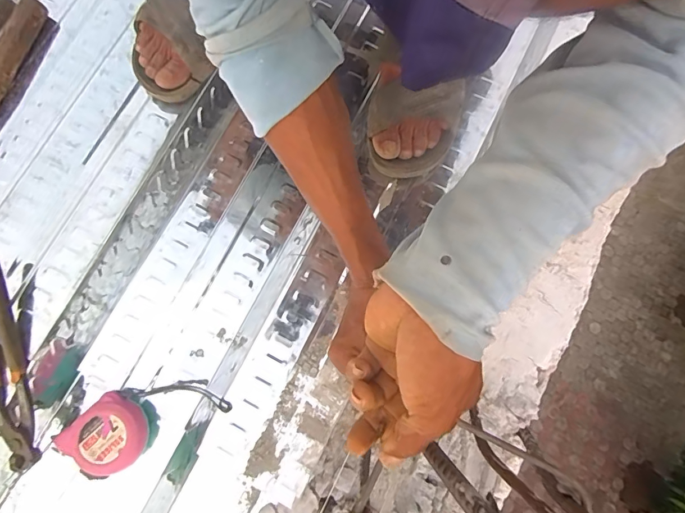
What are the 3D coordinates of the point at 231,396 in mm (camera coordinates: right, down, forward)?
(-121, 152, 450)

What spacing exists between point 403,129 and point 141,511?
53.3cm

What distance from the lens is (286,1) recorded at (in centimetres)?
30.1

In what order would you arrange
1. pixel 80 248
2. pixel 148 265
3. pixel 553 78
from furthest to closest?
pixel 148 265
pixel 80 248
pixel 553 78

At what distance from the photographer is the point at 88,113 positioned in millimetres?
483

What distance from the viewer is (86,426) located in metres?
0.437

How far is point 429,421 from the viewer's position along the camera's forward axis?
0.248m

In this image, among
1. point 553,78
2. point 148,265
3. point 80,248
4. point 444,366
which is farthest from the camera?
point 148,265

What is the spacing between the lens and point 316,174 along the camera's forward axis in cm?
34.3

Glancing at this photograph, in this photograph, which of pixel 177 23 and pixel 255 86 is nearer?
pixel 255 86

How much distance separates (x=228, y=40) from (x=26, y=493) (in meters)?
0.536

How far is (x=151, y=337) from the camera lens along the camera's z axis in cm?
49.5

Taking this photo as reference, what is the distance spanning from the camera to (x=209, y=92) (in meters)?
0.507

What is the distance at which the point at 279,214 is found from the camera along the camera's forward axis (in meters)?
0.536

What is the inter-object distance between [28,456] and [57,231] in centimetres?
24.2

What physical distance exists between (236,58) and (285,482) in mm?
401

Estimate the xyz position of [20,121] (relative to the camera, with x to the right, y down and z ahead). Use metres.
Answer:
(-0.426, -0.178, 0.520)

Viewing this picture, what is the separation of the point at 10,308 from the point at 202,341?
20.9 centimetres

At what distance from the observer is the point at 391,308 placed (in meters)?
0.257

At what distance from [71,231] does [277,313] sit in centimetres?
25.5

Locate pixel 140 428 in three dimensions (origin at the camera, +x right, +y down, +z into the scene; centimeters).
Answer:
(-22.5, 19.2, 45.2)

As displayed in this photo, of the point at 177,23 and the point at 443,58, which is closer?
the point at 443,58

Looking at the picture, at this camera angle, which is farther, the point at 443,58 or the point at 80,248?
the point at 80,248
